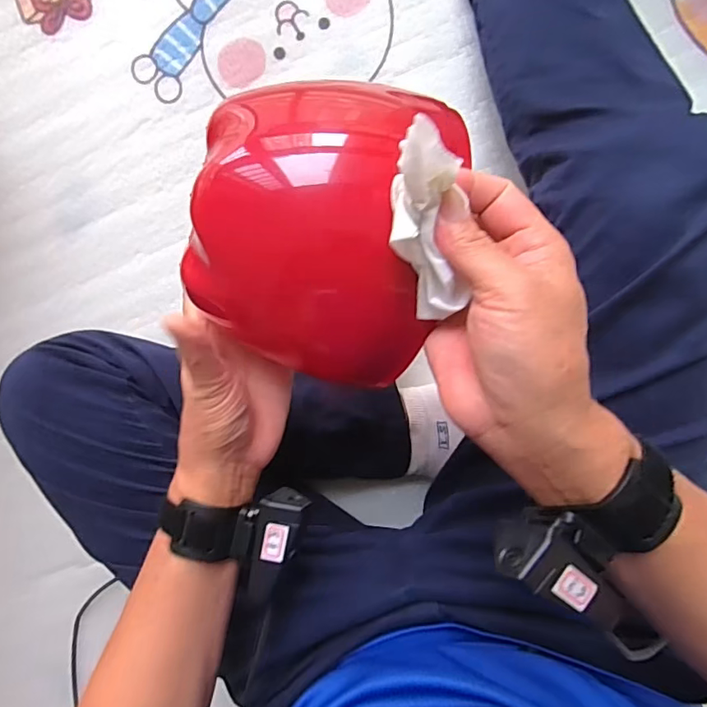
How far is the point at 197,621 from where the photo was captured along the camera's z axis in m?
0.334

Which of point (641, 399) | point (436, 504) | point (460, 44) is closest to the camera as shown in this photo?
point (641, 399)

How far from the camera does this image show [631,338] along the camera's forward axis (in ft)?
1.146

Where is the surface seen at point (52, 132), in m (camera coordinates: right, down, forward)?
(-0.363, -0.266, 0.584)

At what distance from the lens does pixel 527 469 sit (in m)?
0.253

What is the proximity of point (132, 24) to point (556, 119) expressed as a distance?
19.32 inches

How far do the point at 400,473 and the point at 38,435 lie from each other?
13.16 inches

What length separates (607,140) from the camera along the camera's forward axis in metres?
0.367

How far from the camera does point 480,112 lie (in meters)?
0.545

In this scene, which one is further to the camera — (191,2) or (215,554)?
(191,2)

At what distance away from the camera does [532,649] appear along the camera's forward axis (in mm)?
366

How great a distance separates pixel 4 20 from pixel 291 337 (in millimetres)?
588

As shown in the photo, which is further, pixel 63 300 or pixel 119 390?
pixel 63 300

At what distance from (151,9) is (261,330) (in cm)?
47.8

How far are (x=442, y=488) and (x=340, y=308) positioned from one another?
22.2 centimetres

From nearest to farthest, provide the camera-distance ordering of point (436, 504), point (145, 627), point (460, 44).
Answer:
1. point (145, 627)
2. point (436, 504)
3. point (460, 44)

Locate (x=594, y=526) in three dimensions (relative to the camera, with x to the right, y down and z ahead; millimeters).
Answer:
(117, 84, 249)

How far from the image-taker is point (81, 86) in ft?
1.902

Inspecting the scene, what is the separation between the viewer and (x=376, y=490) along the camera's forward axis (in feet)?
1.826

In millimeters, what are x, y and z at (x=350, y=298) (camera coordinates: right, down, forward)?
(-3, -39, 353)

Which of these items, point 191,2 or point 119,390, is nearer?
point 119,390

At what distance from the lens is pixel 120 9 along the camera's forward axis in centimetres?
56.7

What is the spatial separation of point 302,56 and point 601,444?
1.712 feet
